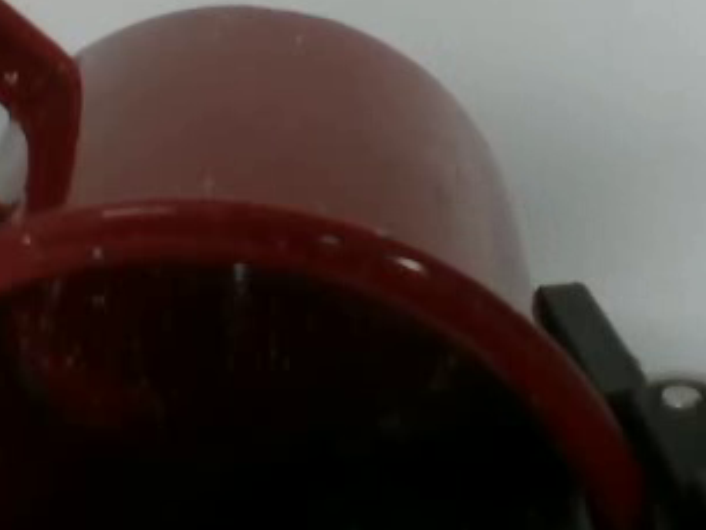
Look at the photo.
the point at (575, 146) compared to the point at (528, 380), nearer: The point at (528, 380).
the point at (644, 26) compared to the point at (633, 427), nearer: The point at (633, 427).
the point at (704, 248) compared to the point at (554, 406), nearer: The point at (554, 406).
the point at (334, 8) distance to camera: 242 mm.
